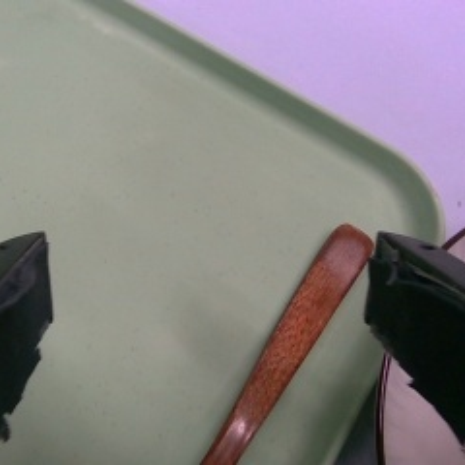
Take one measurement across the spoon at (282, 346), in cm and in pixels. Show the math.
Real span ≈ 1.3 cm
Edge pixels: (269, 339), (304, 360)
Span in pixels = √((304 − 269)² + (360 − 339)²) = 41 px
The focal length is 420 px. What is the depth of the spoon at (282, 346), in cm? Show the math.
Depth = focal length × real span / span in pixels = 420 × 1.3 / 41 = 13.3 cm
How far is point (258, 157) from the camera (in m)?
0.180
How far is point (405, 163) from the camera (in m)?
0.168
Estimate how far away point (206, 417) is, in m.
0.138
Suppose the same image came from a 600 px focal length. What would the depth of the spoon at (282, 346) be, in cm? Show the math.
Depth = focal length × real span / span in pixels = 600 × 1.3 / 41 = 19.0 cm
